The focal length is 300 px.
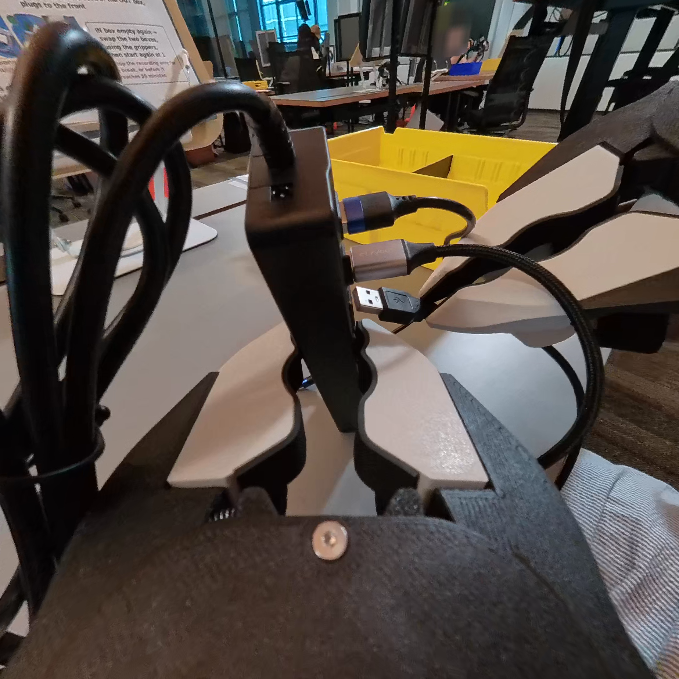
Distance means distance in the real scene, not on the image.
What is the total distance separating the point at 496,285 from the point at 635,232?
0.148 ft

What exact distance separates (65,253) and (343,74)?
12.784 feet

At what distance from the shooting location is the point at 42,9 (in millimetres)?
269

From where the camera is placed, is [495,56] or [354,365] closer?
[354,365]

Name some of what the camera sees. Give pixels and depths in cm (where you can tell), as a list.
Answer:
- black USB cable plug [387,302]
- black USB hub [299,261]: 7.2 cm
- table [211,299]: 33.5 cm
- braided cable [379,259]
- yellow bin [433,165]: 41.6 cm

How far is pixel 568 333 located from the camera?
14.1 cm

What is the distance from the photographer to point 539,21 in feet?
4.17

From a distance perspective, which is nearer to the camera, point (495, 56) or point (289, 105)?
point (289, 105)

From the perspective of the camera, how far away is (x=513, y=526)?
5.6 cm

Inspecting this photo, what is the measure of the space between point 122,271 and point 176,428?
405mm

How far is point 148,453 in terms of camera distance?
6.8 centimetres

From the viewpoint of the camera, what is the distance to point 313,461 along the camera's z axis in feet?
0.64

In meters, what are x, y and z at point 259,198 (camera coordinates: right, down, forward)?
(-0.019, -0.033, 0.068)

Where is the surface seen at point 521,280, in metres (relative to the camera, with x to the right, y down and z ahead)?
(0.072, -0.024, 0.119)

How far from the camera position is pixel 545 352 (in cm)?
25.6

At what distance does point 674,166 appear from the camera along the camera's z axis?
4.26 inches

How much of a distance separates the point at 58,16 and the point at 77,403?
1.481 ft

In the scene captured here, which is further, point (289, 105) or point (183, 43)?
point (289, 105)
